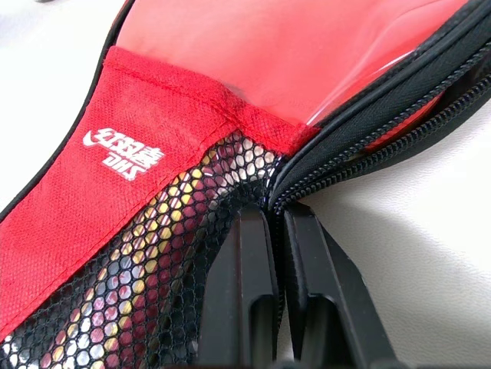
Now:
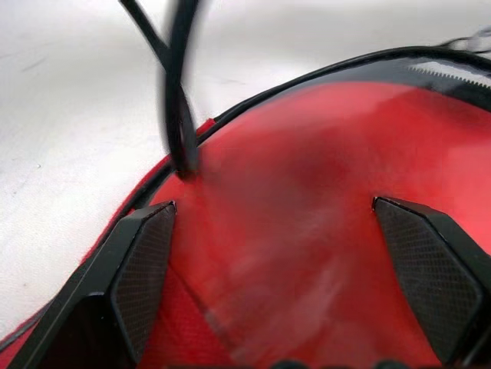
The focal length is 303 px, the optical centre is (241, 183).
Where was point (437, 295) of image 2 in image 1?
on the gripper
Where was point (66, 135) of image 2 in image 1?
out of view
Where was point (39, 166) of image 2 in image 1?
out of view
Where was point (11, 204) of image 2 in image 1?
out of view
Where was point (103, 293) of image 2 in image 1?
on the gripper
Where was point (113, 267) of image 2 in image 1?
on the gripper
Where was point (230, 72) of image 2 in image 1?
out of view
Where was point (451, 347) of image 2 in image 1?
on the gripper
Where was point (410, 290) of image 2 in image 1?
on the gripper
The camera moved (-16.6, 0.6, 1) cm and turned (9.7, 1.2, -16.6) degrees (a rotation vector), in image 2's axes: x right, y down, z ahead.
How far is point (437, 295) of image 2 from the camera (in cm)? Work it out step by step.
Match in image 1: it moves with the camera, so can't triangulate
Estimated depth ≈ 6.9 cm
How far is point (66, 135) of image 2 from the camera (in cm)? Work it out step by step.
Match in image 1: out of view, so can't triangulate
Estimated depth ≈ 16.2 cm
